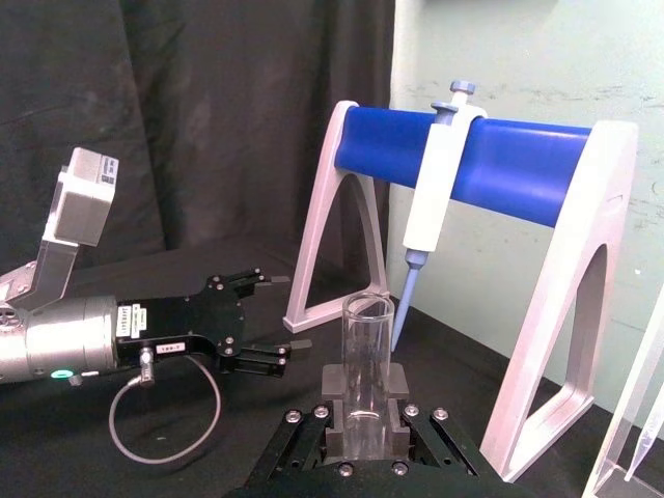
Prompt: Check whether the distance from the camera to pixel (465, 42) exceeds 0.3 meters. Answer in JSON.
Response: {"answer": true}

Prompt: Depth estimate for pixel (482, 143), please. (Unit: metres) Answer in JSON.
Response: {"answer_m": 0.324}

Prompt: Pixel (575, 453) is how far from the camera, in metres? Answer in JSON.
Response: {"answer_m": 0.355}

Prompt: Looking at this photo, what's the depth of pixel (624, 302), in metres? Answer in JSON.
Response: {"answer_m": 0.629}

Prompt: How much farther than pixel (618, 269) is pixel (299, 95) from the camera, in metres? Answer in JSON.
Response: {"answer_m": 0.149}

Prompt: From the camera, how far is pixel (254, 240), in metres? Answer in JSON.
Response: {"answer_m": 0.783}

